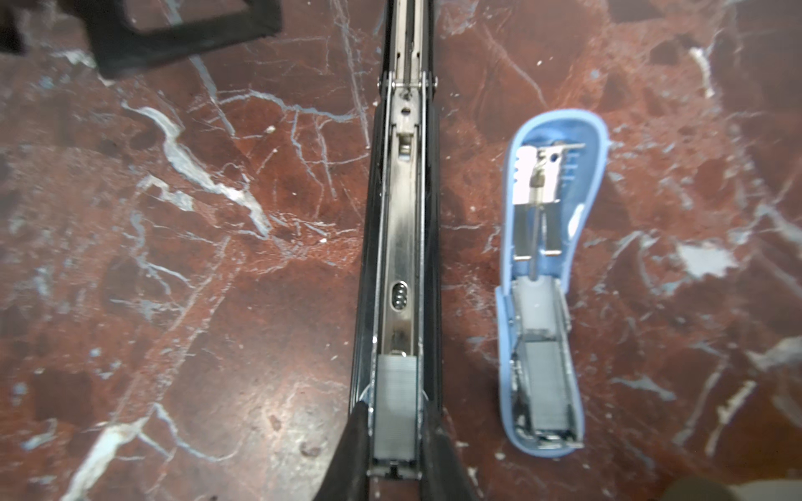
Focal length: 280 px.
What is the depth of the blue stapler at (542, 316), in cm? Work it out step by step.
Real span ≈ 10.8 cm
Edge pixels: (531, 454), (560, 110)
Span in pixels = √((560 - 531)² + (454 - 110)²) = 345 px
Depth = focal length × real span / span in pixels = 280 × 10.8 / 345 = 8.8 cm
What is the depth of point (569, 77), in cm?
14.4
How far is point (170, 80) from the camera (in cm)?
16.9
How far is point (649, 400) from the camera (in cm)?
10.8
